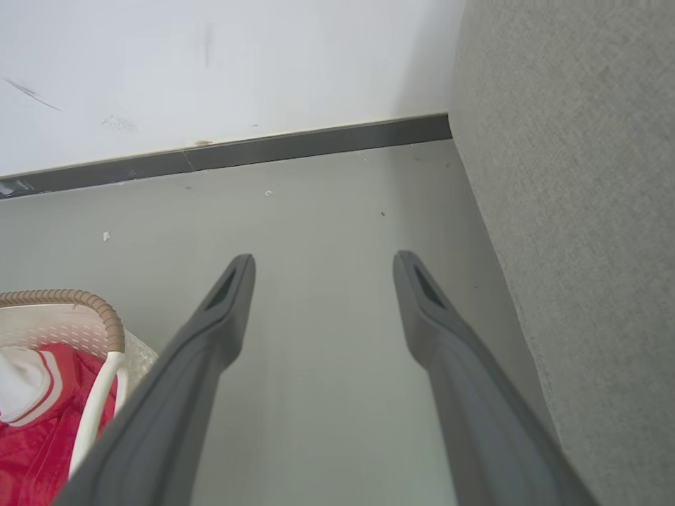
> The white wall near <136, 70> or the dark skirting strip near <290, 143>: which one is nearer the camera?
white wall
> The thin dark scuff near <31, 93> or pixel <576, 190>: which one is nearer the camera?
pixel <576, 190>
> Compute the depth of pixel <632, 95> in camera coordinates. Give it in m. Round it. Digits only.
0.14
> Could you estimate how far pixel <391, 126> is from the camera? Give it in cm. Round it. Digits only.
48
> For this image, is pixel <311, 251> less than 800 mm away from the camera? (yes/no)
Yes
